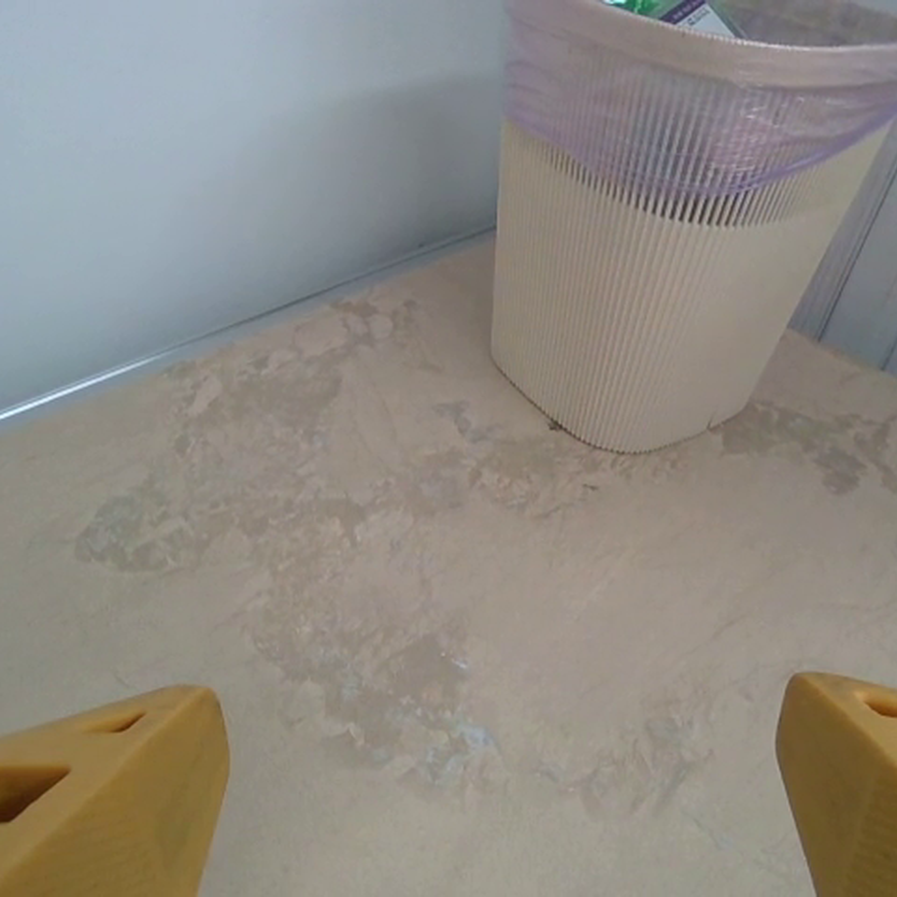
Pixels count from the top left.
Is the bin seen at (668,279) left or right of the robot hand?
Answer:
right
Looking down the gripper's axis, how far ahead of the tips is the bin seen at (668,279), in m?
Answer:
0.397 m
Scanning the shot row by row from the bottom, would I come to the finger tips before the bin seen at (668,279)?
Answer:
yes
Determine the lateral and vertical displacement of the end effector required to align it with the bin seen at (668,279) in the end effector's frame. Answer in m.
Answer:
right by 0.110 m, then down by 0.038 m
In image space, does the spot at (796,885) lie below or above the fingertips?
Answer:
below
